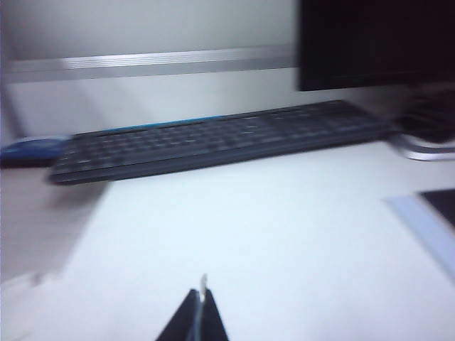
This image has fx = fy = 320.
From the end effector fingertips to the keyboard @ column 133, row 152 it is 335 mm.
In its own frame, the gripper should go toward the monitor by 154 mm to the right and 27 mm up.
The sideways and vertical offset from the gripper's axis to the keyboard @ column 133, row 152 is 119 mm to the left and 95 mm down.
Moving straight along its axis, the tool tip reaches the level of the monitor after 345 mm.
